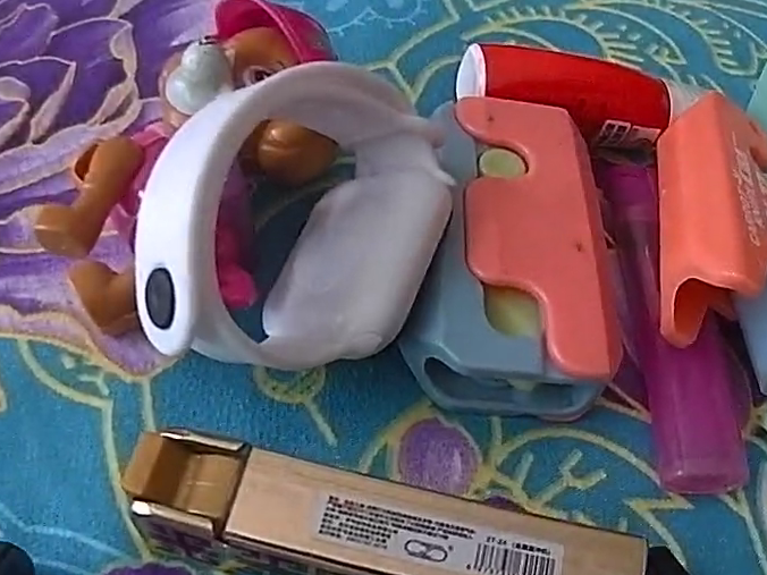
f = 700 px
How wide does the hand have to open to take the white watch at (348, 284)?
5 centimeters
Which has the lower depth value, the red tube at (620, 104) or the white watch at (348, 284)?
the white watch
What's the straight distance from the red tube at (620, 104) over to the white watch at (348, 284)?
9 centimeters
